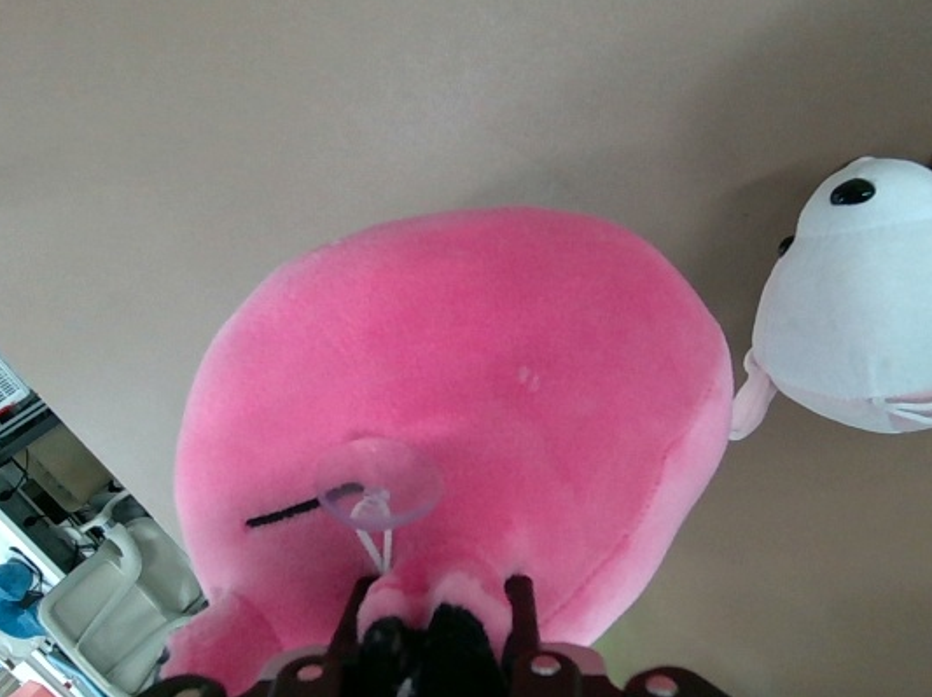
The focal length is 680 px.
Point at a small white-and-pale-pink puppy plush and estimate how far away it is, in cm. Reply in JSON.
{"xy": [896, 311], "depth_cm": 24.7}
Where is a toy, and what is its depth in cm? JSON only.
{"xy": [469, 381], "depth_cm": 16.8}
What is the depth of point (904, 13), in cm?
32.3
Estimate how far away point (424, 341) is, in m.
0.168
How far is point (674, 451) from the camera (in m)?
0.183
